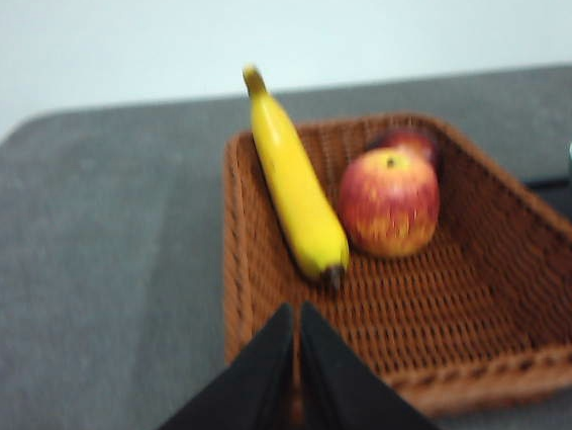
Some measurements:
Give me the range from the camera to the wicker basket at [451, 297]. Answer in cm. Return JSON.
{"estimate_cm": 29.3}
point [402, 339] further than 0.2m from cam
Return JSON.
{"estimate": true}
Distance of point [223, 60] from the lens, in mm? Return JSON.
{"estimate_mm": 670}
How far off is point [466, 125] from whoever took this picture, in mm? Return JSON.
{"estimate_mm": 538}
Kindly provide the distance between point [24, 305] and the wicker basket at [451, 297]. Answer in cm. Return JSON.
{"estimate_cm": 28.6}
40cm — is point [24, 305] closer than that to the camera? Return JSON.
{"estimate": true}
